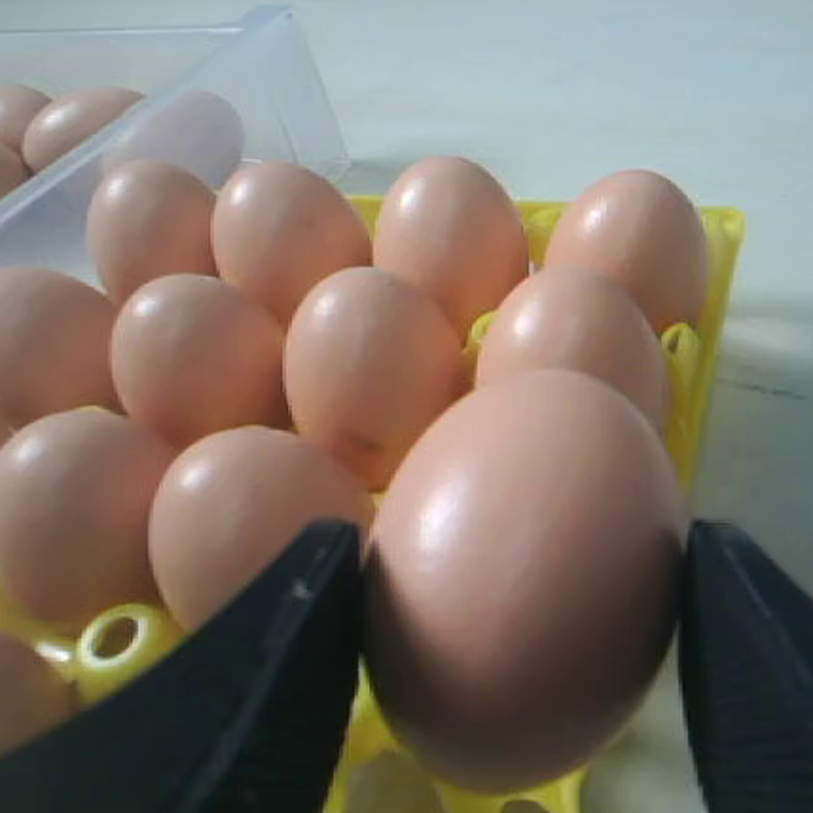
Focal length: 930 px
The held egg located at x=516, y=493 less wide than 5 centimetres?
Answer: yes
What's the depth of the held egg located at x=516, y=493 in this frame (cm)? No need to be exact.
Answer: 11 centimetres
